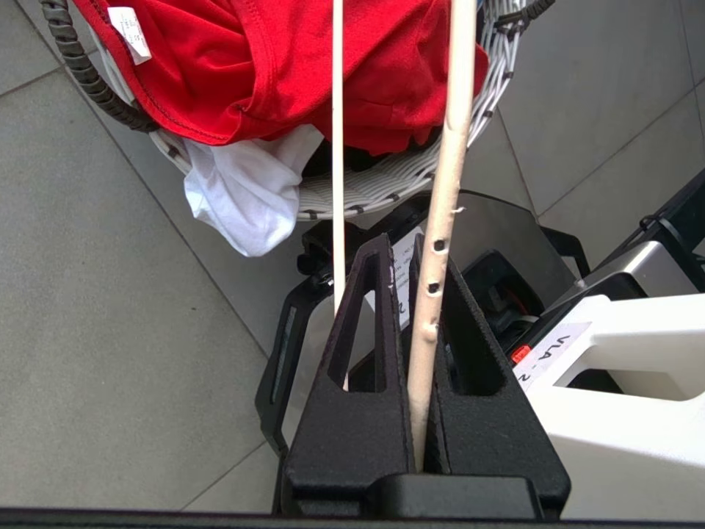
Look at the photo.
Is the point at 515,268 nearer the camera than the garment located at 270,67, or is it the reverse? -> The garment located at 270,67.
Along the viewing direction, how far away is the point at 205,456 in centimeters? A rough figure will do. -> Approximately 75 centimeters.
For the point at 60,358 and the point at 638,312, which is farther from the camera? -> The point at 60,358.
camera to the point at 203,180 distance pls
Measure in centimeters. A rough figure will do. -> Approximately 35 centimeters.
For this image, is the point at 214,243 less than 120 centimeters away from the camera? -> Yes.
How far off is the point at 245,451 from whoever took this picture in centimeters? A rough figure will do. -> Approximately 79 centimeters.
